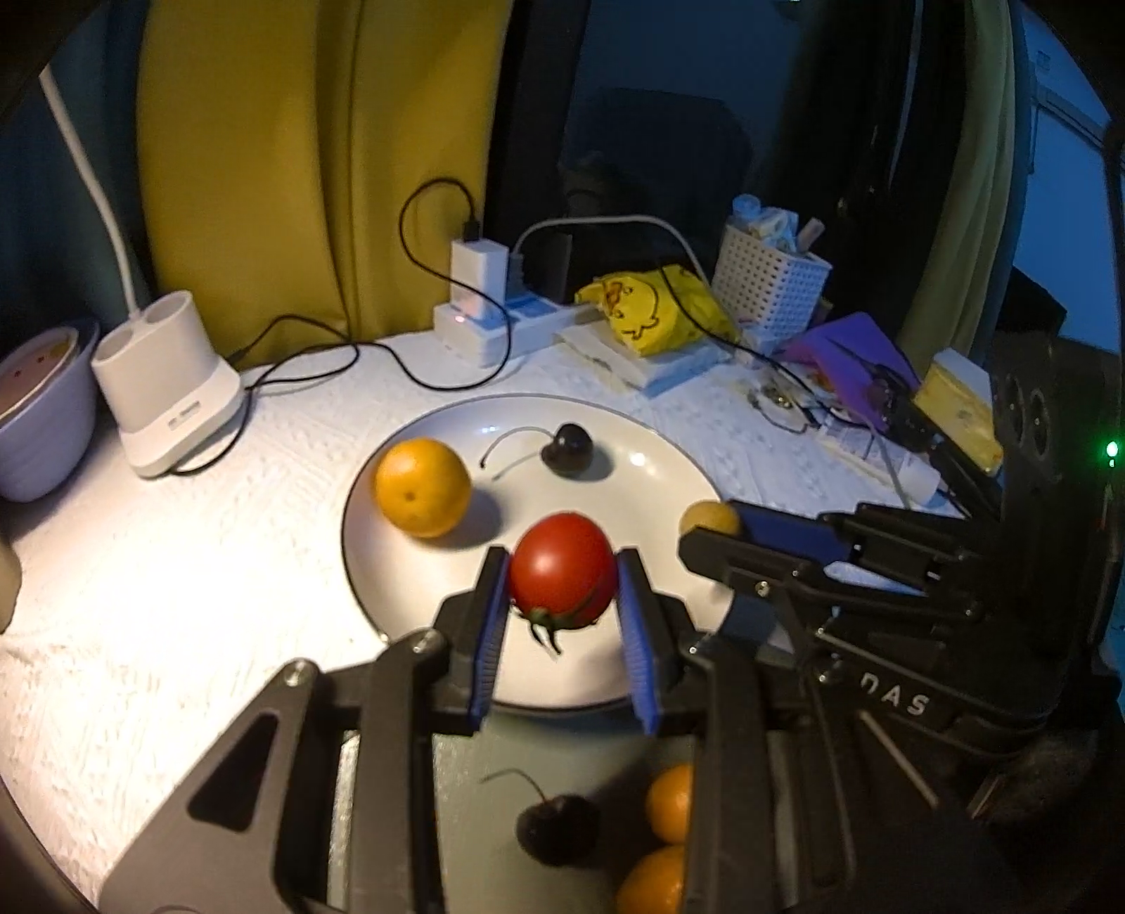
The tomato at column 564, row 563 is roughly 0.030 metres across.
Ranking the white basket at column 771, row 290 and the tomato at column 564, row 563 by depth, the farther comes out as the white basket.
